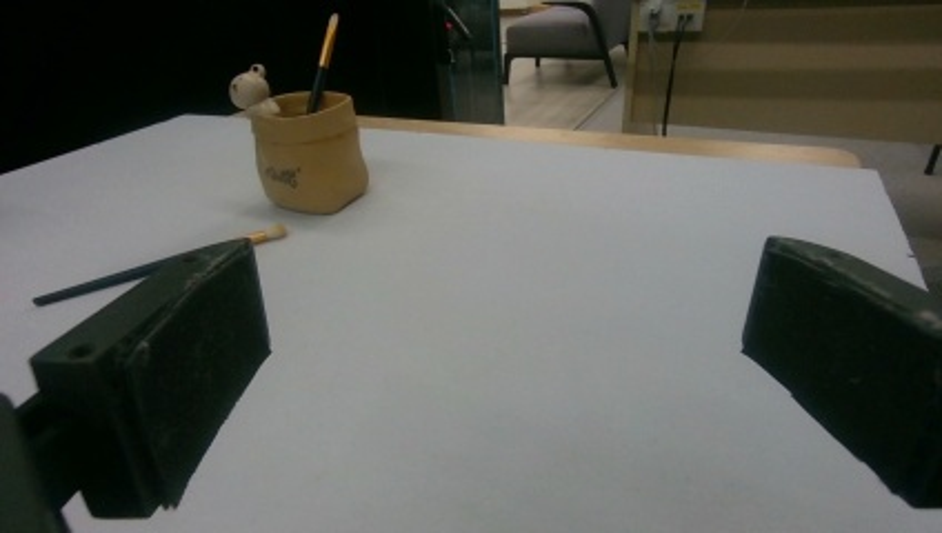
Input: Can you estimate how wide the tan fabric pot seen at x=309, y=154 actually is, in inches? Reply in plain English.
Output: A grasp on the tan fabric pot seen at x=309, y=154 requires a jaw opening of about 3.2 inches.
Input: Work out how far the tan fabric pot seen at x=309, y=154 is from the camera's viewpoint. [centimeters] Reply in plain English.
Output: The distance between the lens and the tan fabric pot seen at x=309, y=154 is 34.6 centimeters.
